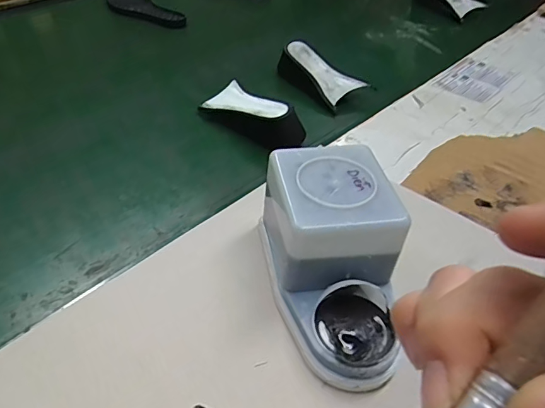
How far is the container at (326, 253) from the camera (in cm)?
39.1
